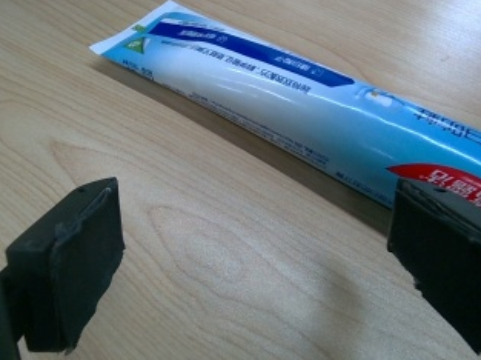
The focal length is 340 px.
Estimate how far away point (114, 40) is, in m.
0.174
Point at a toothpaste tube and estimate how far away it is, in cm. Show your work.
Location: (364, 134)
Opposite edges: (313, 165), (349, 76)
Size in the image = sqrt((349 - 313)**2 + (165 - 76)**2) = 96 px
Physical size ~ 3.6 cm
Depth = focal length * physical size / size in the image = 340 * 3.6 / 96 = 12.8 cm
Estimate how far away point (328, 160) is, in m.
0.128
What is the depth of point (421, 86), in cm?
17.3
